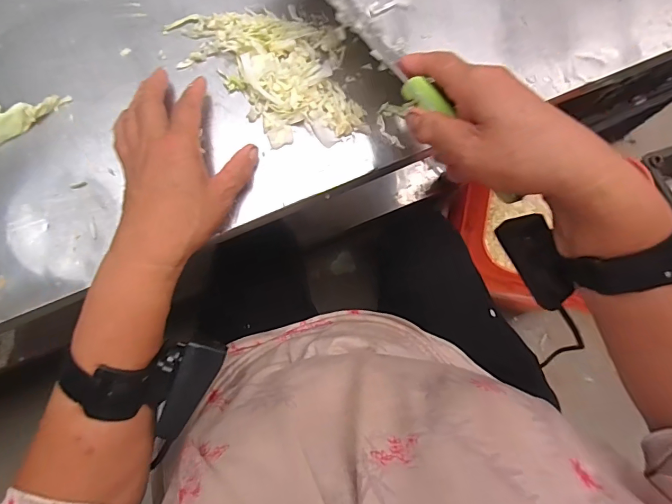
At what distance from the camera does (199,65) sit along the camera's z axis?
1.169 ft

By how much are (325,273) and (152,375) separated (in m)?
0.855

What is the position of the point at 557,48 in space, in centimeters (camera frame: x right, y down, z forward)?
(20.1, -18.9, 39.2)

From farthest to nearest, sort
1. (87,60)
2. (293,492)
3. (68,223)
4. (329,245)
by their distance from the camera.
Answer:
(329,245), (87,60), (68,223), (293,492)

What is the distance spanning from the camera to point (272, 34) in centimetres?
35.2

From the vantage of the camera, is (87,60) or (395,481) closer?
(395,481)

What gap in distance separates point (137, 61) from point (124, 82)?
0.084 ft

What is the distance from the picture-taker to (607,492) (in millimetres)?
286

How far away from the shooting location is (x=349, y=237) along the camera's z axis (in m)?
1.126

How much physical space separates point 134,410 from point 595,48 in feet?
1.609

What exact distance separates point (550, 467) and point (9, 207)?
429 mm

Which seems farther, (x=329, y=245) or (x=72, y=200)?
(x=329, y=245)

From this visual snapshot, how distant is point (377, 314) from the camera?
50.7 cm

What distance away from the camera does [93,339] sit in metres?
0.260

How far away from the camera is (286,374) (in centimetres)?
37.4

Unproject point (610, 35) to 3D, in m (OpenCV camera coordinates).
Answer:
(0.251, -0.202, 0.399)

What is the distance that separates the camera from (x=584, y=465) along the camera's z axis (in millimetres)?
306

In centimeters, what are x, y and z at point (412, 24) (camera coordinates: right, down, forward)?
(7.1, -21.6, 38.5)

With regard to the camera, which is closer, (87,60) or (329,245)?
(87,60)

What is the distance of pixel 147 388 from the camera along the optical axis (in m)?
0.281

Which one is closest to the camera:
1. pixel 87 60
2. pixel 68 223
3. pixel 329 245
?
pixel 68 223

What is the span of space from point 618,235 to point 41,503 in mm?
379

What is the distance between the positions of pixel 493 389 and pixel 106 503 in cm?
28.2
